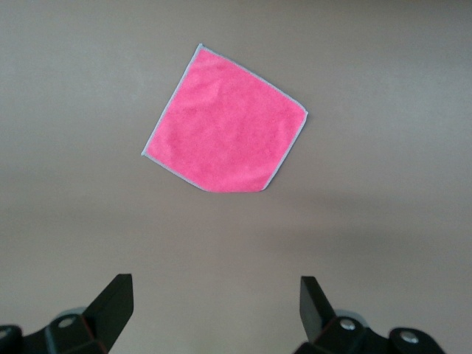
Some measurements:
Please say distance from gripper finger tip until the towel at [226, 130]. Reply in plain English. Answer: Something like 0.407 m.
